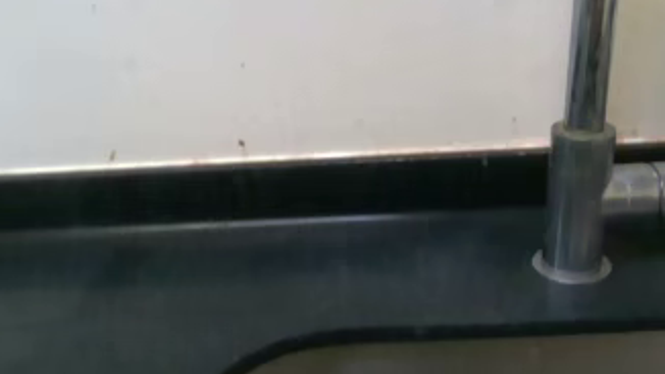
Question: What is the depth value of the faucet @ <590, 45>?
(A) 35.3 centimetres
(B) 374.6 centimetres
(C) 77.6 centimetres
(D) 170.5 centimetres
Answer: A

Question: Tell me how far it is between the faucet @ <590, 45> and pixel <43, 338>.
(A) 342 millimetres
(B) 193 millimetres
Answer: A

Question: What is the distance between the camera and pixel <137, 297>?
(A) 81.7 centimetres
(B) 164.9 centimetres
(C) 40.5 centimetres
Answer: C

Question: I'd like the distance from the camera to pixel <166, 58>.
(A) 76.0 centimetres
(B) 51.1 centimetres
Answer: B

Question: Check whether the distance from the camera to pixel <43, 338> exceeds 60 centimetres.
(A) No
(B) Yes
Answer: A

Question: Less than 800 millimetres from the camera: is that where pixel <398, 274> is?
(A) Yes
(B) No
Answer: A

